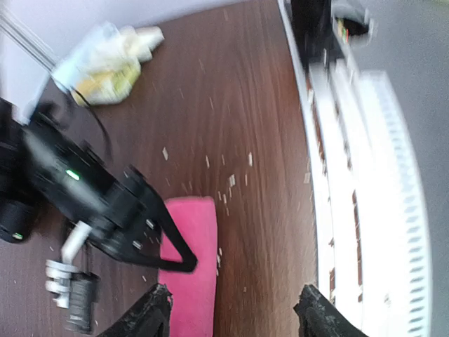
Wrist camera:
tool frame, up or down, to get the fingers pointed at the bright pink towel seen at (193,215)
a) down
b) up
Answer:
a
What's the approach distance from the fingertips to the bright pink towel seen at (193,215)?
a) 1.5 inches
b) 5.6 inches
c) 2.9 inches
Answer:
b
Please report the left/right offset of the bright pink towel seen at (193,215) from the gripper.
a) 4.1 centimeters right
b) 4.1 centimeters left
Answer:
b
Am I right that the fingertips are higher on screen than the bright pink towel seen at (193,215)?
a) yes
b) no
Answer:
b
